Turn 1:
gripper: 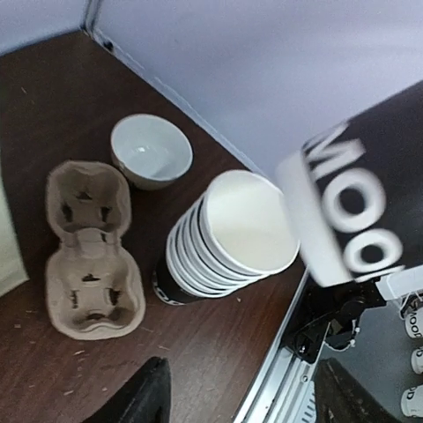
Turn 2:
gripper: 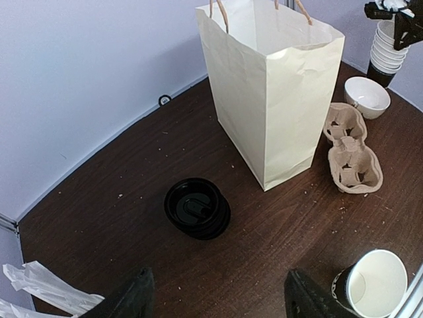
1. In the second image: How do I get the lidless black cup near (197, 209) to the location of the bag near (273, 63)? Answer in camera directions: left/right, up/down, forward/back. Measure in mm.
Right: 85 mm, up: 164 mm, back: 154 mm
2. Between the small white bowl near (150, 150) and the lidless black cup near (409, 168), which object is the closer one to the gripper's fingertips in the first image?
The lidless black cup
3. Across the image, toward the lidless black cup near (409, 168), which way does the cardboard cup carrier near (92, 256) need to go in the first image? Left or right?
Right
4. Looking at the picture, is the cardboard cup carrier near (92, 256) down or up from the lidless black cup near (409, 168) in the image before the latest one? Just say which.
Down
